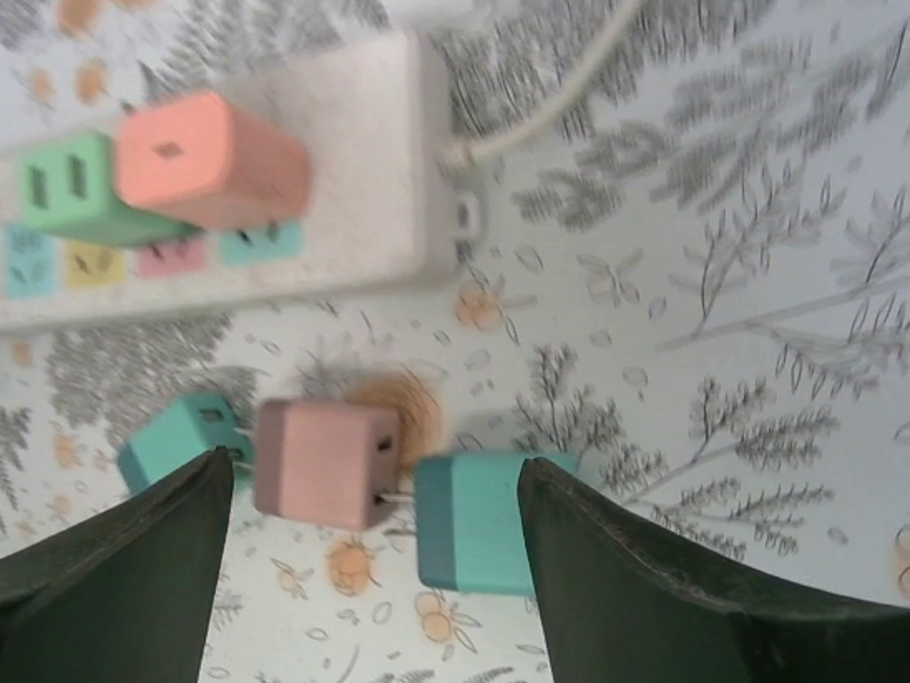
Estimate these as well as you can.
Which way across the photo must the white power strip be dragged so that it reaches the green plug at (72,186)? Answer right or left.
left
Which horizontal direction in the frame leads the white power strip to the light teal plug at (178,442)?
left
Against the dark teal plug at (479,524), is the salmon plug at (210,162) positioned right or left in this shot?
left
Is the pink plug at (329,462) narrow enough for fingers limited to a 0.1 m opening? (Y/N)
Y
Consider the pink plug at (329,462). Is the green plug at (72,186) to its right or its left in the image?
left
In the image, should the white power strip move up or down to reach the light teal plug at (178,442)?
down
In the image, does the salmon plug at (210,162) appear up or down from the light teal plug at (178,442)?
up
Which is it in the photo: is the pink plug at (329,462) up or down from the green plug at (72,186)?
down
